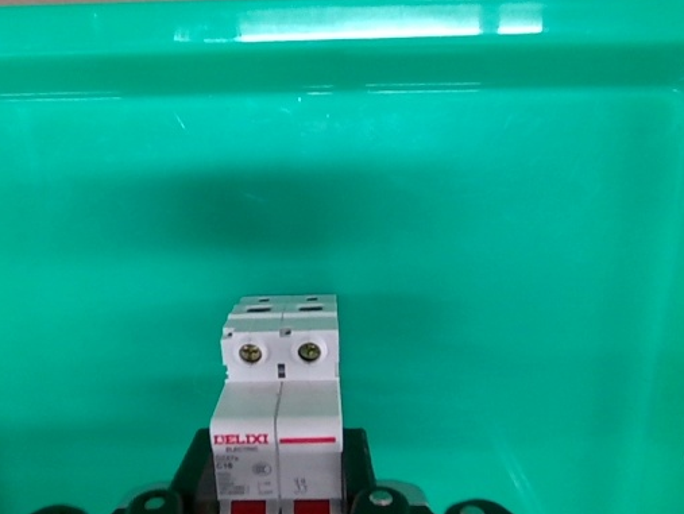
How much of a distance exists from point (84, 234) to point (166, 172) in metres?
0.040

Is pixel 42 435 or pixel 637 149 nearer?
pixel 637 149

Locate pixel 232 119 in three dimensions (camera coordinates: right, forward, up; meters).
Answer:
(-0.038, 0.181, 0.048)

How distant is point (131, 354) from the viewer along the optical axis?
7.94 inches

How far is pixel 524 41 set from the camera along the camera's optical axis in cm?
15.5

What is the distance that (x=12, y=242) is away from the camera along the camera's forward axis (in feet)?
0.623

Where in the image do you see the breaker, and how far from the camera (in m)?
[278,413], 0.144 m

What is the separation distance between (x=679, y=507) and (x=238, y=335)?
0.181 m

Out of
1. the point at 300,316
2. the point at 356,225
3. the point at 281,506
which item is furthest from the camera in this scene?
the point at 356,225

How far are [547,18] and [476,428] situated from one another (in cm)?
15.0

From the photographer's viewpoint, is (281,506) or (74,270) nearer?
(281,506)

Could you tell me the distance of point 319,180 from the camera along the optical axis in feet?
0.614

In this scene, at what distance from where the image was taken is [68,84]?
0.555 ft

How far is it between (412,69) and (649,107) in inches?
3.33

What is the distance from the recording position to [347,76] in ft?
0.564

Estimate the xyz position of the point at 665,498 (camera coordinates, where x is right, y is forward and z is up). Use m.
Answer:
(0.126, 0.207, -0.094)

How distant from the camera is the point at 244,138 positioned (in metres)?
0.183

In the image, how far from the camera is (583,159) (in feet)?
0.615
